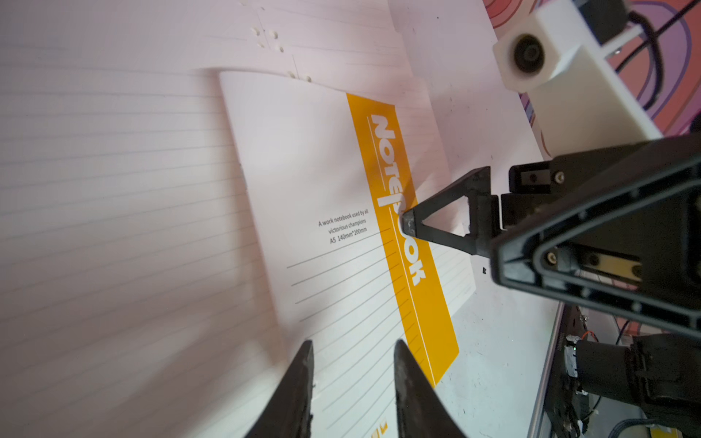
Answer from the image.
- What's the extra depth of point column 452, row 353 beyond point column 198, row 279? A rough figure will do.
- 106 millimetres
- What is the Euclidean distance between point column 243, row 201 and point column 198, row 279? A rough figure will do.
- 39 millimetres
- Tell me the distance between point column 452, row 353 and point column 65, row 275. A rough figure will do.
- 248 millimetres
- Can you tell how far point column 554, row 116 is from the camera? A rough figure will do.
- 146 millimetres
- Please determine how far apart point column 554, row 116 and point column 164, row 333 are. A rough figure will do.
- 227 millimetres
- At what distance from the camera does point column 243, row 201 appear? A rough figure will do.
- 123 millimetres
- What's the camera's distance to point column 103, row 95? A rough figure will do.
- 101 millimetres
